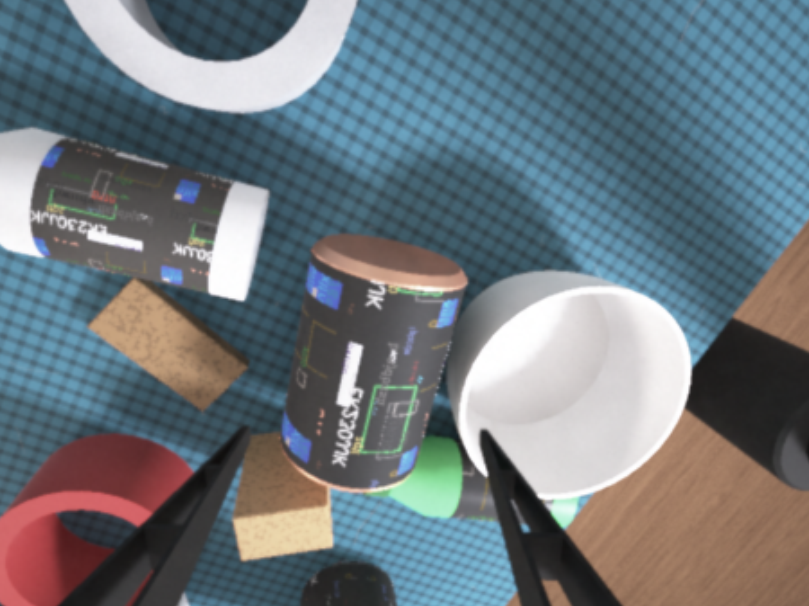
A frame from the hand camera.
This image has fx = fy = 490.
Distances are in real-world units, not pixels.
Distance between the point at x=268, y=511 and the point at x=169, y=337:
0.102 meters
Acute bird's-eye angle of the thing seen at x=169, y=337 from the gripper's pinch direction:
47°
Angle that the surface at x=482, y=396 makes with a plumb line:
90°
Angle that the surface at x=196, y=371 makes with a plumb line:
90°
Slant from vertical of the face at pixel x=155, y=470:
0°
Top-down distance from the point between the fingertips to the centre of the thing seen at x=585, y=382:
0.113 meters
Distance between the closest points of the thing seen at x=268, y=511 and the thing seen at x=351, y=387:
0.011 meters
